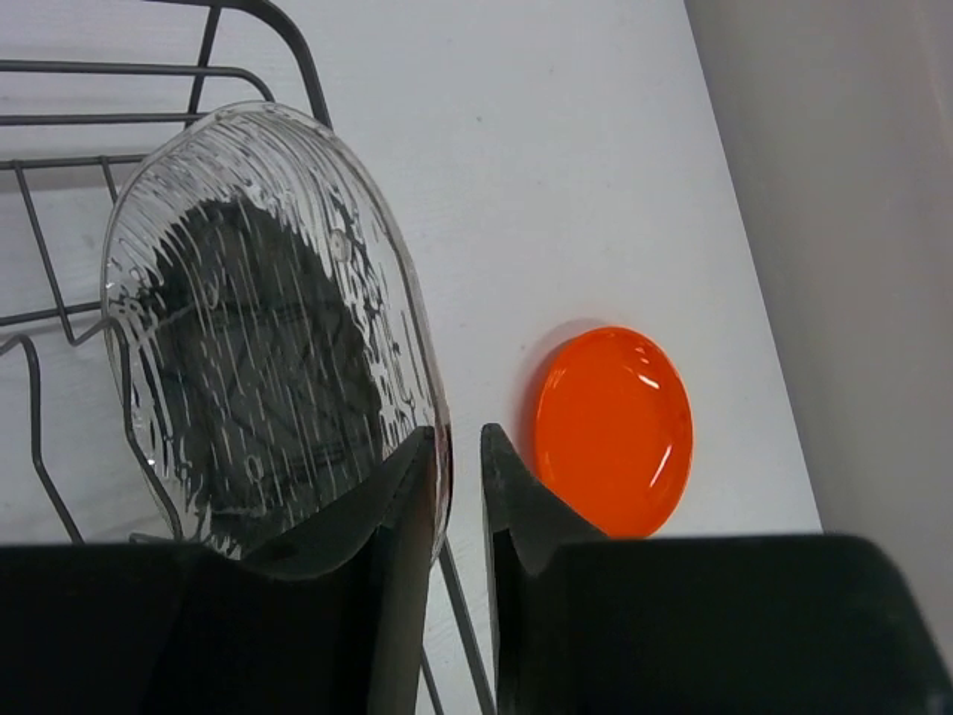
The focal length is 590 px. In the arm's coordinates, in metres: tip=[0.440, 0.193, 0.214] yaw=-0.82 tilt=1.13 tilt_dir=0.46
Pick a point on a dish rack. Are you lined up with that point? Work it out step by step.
Dish rack: at (24, 326)
Where the gripper would land if lowered straight down: (288, 452)
Offset right in the picture ≈ -0.114 m
Offset up in the picture ≈ 0.053 m
Picture right, in the arm's axes = (cos(yaw), sin(yaw)) = (cos(-0.82), sin(-0.82)) = (0.682, -0.731)
Picture up, in the arm's axes = (-sin(yaw), cos(yaw)) = (0.731, 0.682)
Move = offset right · picture right + offset up · picture up = -0.114 · (0.682, -0.731) + 0.053 · (0.731, 0.682) = (-0.039, 0.119) m
New position = tip + move = (0.440, 0.193) + (-0.039, 0.119) = (0.401, 0.312) m
Length of the move = √((-0.039)² + 0.119²) = 0.125 m
Lined up (within 0.02 m)? 0.125 ≥ 0.02, so no
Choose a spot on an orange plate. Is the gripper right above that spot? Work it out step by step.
Orange plate: at (614, 416)
Where the gripper would land if lowered straight down: (288, 452)
Offset right in the picture ≈ 0.225 m
Offset up in the picture ≈ 0.025 m
Picture right, in the arm's axes = (cos(yaw), sin(yaw)) = (cos(-0.82), sin(-0.82)) = (0.682, -0.731)
Picture up, in the arm's axes = (-sin(yaw), cos(yaw)) = (0.731, 0.682)
Move = offset right · picture right + offset up · picture up = 0.225 · (0.682, -0.731) + 0.025 · (0.731, 0.682) = (0.172, -0.147) m
New position = tip + move = (0.440, 0.193) + (0.172, -0.147) = (0.612, 0.046) m
Length of the move = √(0.172² + (-0.147)²) = 0.226 m
Lined up (within 0.02 m)? 0.226 ≥ 0.02, so no
